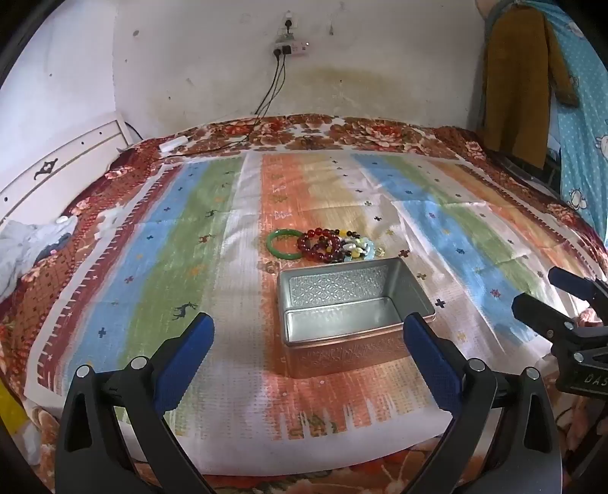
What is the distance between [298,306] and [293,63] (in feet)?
3.618

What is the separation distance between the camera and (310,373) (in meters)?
0.204

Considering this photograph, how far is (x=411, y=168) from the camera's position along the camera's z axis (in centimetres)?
71.9

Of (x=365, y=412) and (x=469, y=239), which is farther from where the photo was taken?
(x=469, y=239)

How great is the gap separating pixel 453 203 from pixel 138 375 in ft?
2.208

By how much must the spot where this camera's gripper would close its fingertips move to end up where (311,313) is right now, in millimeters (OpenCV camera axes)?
(4, 41, 143)

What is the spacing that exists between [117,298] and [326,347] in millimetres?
320

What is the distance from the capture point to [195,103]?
2.938 feet

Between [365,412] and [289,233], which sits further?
[289,233]

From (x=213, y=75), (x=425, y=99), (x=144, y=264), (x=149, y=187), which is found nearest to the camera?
(x=144, y=264)

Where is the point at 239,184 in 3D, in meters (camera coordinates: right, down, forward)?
(-0.181, -0.175, 0.576)

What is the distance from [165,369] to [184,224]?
0.429 metres

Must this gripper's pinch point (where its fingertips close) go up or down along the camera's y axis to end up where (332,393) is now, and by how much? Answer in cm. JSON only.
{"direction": "down", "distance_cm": 10.3}

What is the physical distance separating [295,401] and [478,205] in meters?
0.670

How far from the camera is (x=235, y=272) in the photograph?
32.6cm

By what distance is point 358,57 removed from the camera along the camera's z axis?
828mm

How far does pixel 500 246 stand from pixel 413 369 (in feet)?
1.263

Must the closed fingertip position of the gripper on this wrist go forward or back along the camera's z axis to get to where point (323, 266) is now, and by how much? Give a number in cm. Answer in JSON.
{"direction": "forward", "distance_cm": 11.4}

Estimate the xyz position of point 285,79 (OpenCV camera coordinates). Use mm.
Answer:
(-109, -814, 886)

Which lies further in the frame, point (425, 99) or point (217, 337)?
point (425, 99)

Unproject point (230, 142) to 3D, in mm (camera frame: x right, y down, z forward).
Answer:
(-328, -458, 874)

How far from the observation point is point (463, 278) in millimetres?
318

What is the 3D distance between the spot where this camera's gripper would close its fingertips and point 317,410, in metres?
0.124

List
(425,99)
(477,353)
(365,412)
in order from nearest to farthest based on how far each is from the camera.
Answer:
(365,412)
(477,353)
(425,99)

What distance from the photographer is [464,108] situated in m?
0.983

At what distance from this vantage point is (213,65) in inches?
30.81

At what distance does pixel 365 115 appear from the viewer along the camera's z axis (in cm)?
103.7
